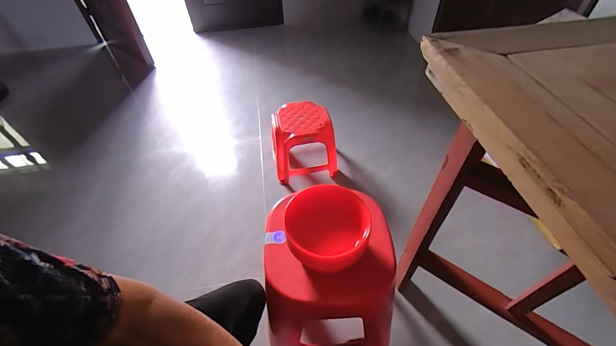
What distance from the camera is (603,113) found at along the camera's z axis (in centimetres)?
30.6

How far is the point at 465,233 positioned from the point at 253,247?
882 millimetres

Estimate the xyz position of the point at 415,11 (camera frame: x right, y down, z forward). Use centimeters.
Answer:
(84.1, -126.3, 227.4)

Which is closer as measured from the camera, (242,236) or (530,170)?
(530,170)

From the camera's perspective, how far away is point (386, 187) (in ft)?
4.589

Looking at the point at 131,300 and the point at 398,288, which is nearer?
the point at 131,300

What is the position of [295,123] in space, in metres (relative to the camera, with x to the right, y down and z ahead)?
(-0.054, -0.221, 1.307)

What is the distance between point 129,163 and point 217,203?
25.26 inches

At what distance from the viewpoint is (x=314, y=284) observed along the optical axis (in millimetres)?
581

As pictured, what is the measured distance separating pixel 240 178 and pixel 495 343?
1191mm

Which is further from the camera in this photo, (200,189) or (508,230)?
(200,189)

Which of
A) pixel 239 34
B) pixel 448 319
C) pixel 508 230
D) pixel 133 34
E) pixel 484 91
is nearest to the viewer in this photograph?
pixel 484 91

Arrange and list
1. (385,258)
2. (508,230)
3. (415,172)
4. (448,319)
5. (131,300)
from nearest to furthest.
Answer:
(131,300) → (385,258) → (448,319) → (508,230) → (415,172)

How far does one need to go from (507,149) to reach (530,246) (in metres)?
1.073

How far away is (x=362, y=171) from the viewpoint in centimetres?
146.3

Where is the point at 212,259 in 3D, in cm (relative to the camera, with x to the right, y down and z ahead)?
(-38.3, 34.7, 116.4)

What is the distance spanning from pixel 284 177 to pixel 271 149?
0.773 feet

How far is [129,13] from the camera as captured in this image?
77.98 inches

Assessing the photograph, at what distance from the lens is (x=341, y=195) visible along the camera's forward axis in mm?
606

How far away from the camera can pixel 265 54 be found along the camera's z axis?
7.382 feet

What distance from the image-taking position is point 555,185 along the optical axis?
254 millimetres

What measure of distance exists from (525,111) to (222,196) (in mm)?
1315

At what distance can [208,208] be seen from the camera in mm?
1382
